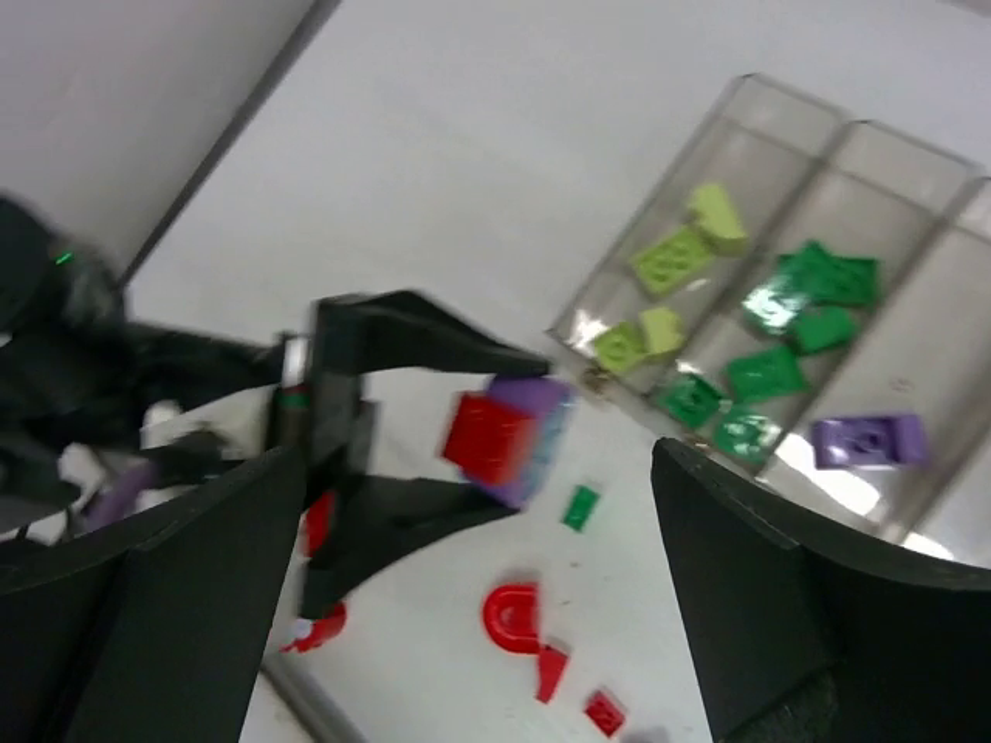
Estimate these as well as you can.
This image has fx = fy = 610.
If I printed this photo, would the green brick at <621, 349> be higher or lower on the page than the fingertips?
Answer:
higher
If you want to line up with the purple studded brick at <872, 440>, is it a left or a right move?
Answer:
right
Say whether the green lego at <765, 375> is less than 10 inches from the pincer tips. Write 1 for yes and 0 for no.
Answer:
0
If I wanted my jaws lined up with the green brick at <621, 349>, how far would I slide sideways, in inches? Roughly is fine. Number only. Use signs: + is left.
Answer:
-4
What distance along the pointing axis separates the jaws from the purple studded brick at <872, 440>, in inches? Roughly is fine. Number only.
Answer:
5
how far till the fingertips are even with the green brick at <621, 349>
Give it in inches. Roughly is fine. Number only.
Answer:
8
